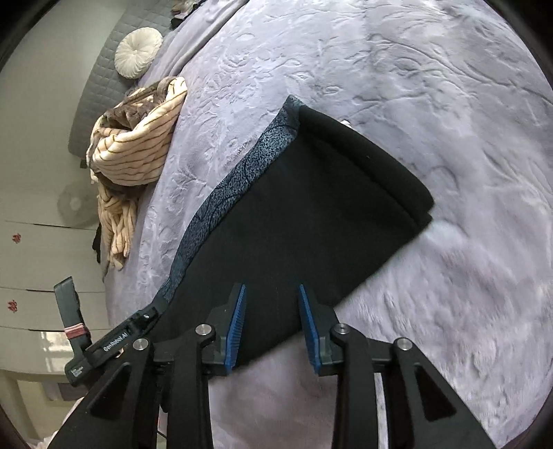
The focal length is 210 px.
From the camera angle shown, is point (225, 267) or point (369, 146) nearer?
point (369, 146)

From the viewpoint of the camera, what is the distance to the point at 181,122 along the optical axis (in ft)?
1.092

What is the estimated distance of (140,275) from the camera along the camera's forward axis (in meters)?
0.424

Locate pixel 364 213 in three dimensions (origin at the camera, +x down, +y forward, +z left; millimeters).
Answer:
(-14, 122, -57)

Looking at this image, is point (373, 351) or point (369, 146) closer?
point (373, 351)

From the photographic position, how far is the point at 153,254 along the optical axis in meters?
0.345

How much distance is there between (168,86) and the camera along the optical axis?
0.390 meters

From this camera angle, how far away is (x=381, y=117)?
4.94 inches

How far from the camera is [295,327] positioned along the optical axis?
0.141 meters

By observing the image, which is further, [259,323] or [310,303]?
[259,323]

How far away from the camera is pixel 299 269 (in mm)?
150

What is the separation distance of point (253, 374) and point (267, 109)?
25.4 centimetres

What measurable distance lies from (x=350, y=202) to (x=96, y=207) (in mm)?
2505

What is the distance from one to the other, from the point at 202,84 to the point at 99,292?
213.9 centimetres

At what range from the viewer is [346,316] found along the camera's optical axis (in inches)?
4.94

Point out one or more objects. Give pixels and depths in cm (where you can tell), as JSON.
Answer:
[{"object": "lilac blanket", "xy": [431, 86]}, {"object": "blue-grey patterned band", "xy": [241, 172]}, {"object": "black pants", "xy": [311, 207], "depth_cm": 14.9}, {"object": "round white cushion", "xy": [138, 57]}, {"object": "grey quilted headboard", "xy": [93, 90]}]

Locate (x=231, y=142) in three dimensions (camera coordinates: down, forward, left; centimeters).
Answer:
(-10.2, 21.4, 4.4)

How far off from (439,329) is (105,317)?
223.9cm
